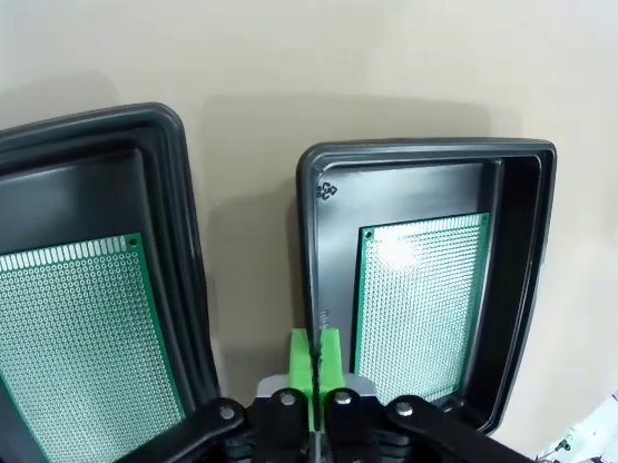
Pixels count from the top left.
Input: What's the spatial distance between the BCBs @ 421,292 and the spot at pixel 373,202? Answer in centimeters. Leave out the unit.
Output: 5.8
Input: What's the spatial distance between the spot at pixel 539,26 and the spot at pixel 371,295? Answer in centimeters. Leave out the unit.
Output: 18.7
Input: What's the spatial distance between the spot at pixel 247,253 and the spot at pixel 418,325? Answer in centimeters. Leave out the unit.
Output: 10.0
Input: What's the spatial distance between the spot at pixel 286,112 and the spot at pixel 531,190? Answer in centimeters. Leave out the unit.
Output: 12.7
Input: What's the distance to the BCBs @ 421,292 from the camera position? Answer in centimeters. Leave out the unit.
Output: 19.7
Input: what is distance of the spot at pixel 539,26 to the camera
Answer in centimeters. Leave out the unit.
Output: 19.0
